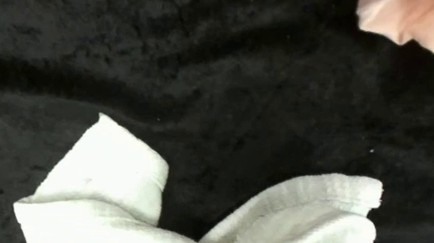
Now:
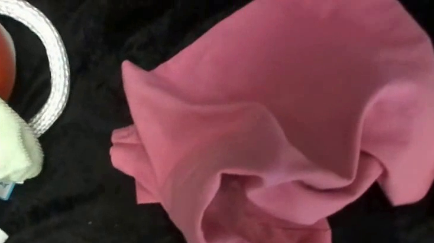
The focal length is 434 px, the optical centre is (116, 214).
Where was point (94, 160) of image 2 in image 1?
out of view
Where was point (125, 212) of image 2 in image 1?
out of view
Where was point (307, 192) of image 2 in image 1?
out of view
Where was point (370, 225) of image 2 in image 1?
out of view
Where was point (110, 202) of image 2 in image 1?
out of view
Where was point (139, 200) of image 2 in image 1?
out of view
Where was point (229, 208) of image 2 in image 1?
out of view
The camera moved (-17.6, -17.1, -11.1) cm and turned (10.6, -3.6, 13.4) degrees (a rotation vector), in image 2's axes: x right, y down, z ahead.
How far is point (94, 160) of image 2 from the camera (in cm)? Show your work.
Match in image 1: out of view, so can't triangulate
Estimated depth ≈ 33.5 cm
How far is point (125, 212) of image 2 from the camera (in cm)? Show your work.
Match in image 1: out of view, so can't triangulate
Estimated depth ≈ 34.3 cm
